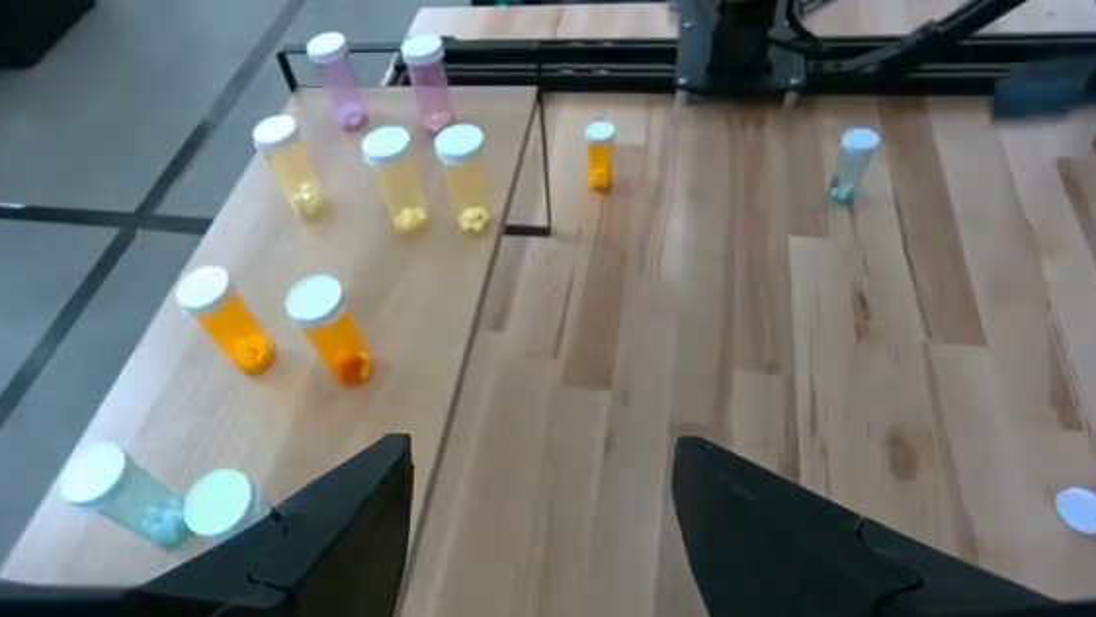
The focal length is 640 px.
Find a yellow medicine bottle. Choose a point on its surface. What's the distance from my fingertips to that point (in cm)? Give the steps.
Where the fingertips would meet: at (556, 466), depth ≈ 11.0 cm
Yellow medicine bottle: at (206, 293), depth ≈ 29.7 cm
Forward = object depth - fingertip depth = 29.7 - 11.0 = 18.7 cm
Right of the fingertips ≈ -14.8 cm
Down from the fingertips ≈ -4.9 cm
Straight-line distance = sqrt(forward^2 + right^2 + down^2) = sqrt(18.7^2 + (-14.8)^2 + (-4.9)^2) = 24.3 cm
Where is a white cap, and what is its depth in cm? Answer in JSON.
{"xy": [1083, 508], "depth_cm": 37.8}
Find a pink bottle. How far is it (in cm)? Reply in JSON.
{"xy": [422, 47], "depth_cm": 39.6}
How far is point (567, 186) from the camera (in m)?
0.60
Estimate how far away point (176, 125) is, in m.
2.22
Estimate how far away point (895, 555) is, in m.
0.07
